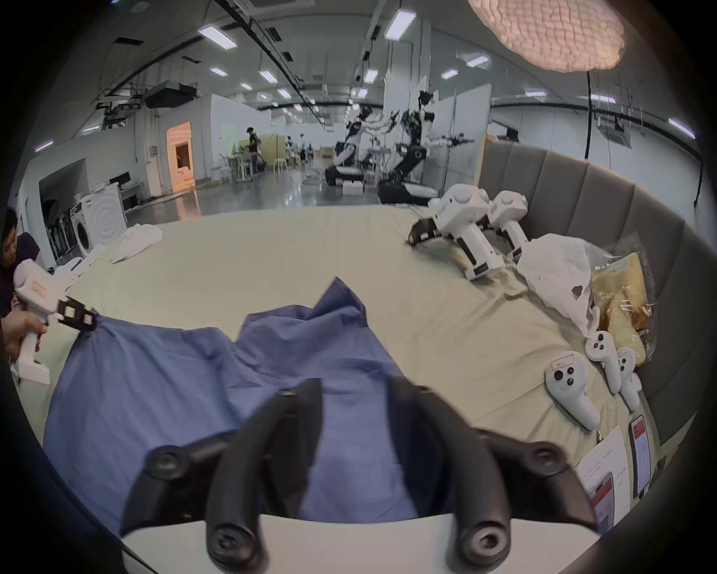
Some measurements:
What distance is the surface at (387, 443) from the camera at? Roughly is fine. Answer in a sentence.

The estimated depth of the surface at (387, 443) from the camera is 165 mm.

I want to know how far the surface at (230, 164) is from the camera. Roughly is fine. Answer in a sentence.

From the viewpoint of this photo, the surface at (230, 164) is 4601 mm away.

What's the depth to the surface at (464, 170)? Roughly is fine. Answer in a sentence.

The range from the camera to the surface at (464, 170) is 2265 mm.

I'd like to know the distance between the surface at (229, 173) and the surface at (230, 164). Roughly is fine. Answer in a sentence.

The straight-line distance between the surface at (229, 173) and the surface at (230, 164) is 351 mm.

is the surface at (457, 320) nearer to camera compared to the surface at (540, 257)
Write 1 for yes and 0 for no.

1

